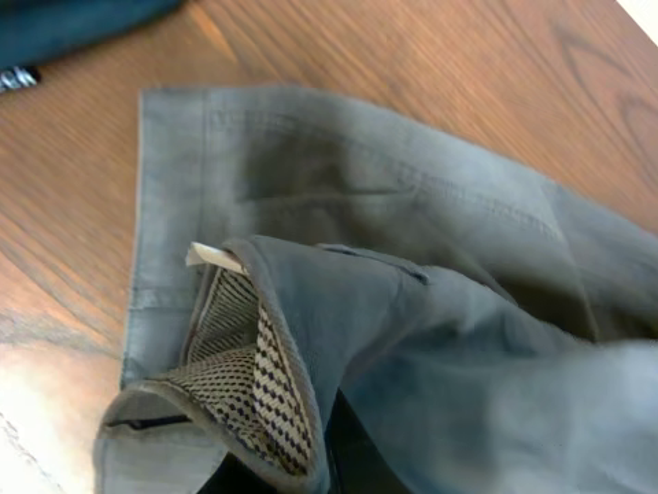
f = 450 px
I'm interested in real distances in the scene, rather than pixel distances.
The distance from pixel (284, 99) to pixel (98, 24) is 11.6 cm.
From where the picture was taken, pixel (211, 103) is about 27.2 cm away.
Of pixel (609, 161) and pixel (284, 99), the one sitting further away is pixel (609, 161).
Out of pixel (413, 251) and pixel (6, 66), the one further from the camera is pixel (413, 251).
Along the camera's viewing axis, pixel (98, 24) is 21.7 cm out.
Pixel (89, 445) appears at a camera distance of 21.9 cm.
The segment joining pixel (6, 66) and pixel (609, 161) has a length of 46.5 cm.
